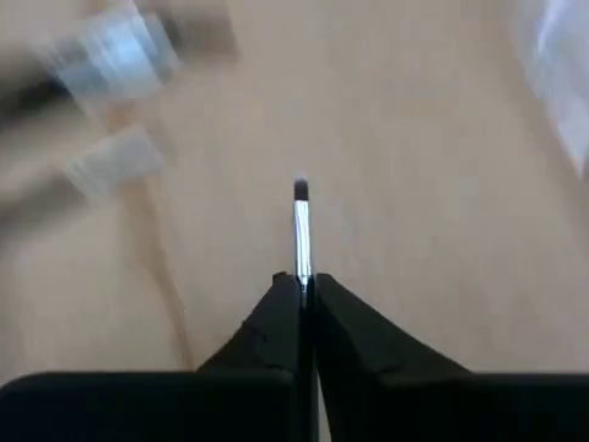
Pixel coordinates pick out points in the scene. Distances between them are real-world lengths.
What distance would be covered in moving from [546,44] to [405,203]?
103 mm

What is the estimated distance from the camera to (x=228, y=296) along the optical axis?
125 mm

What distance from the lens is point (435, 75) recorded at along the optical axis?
16.6 cm

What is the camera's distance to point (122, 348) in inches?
4.58

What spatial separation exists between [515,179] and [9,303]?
0.587ft

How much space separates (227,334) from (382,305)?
50mm

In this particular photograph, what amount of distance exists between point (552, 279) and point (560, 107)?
7.3cm

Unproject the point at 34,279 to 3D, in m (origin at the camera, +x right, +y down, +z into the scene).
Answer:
(-0.083, 0.019, 0.120)

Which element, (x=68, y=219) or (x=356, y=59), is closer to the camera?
(x=68, y=219)

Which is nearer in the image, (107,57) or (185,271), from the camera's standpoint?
(185,271)

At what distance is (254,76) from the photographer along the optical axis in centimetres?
15.6

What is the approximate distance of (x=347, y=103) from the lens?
0.513 feet

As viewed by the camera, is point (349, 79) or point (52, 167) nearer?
point (52, 167)

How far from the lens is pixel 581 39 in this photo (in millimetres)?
181

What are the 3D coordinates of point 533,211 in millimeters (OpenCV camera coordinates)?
(85, -3, 149)

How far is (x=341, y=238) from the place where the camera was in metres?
0.14

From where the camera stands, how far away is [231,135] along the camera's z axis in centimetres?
14.6
